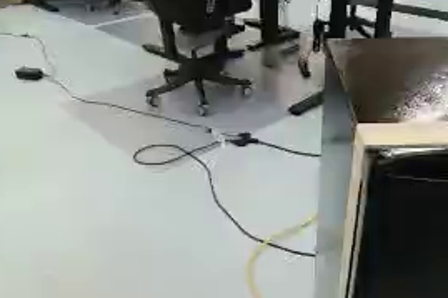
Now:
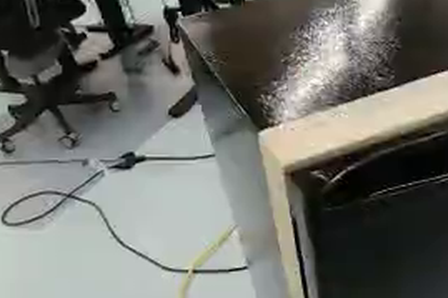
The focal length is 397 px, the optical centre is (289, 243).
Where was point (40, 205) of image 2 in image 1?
[164, 154]
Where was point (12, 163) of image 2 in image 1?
[153, 116]
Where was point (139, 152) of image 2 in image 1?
[254, 135]
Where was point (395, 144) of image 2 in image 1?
[442, 153]
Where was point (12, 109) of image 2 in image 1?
[167, 72]
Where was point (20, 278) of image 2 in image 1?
[134, 205]
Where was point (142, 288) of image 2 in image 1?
[223, 243]
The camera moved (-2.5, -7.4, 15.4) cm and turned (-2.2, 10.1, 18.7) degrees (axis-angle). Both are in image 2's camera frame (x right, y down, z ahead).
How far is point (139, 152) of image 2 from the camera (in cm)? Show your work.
Same point in image 1: (254, 135)
Lens distortion: small
With the camera's turn undone = (254, 135) rotated by (2.2, -10.1, -18.7) degrees = (144, 144)
Disparity in y = 144 − 152 = -8 px, too small to triangulate
Depth ≈ 183.3 cm
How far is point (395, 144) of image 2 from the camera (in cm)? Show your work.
Same point in image 1: (442, 153)
Lens distortion: small
With the camera's turn undone = (442, 153) rotated by (2.2, -10.1, -18.7) degrees = (331, 109)
Disparity in x = 331 − 395 = -64 px
Pixels from centre = 331 − 289 = 42 px
Depth = (focal length × move right − pixels from centre × move ahead) ÷ disparity = (397 × (-2.5) − 42 × 15.4) ÷ (-64) = (-992.5 − 646.8) ÷ (-64) = -1639.3 ÷ (-64) = 25.6 cm
